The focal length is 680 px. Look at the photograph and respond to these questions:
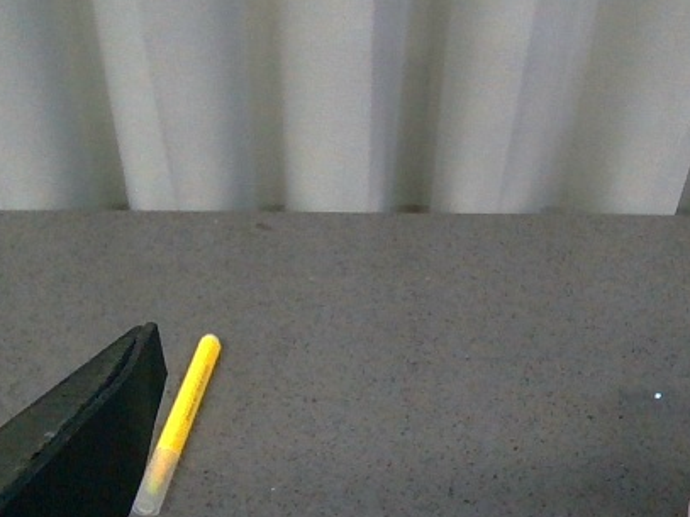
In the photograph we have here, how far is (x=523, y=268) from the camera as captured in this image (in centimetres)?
57.4

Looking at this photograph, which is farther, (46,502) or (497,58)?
(497,58)

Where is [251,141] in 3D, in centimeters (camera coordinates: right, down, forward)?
(-8.6, -10.9, 62.5)

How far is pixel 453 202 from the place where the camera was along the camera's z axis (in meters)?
0.649

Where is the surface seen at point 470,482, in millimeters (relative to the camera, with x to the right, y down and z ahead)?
(73, 130, 401)

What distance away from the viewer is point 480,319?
1.701 ft

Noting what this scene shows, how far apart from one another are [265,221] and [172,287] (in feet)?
0.396

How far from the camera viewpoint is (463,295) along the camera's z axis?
0.544m

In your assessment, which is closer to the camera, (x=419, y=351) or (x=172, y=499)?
(x=172, y=499)

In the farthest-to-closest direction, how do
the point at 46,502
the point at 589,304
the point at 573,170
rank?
the point at 573,170 > the point at 589,304 > the point at 46,502

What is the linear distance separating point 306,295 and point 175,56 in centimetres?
22.2

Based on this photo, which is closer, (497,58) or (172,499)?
(172,499)

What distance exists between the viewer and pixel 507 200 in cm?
64.1

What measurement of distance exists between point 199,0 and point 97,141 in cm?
18.8

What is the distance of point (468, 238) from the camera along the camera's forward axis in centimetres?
61.3

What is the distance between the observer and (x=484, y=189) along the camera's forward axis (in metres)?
0.630

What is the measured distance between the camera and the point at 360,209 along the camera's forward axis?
0.641 metres

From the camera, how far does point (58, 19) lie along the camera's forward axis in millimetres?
555

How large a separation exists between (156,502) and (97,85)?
38.1 cm

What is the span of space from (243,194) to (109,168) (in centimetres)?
13.2

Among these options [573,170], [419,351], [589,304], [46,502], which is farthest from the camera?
[573,170]

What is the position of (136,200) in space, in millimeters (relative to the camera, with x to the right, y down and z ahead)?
(-196, -55, 641)

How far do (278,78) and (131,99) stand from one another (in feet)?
0.414
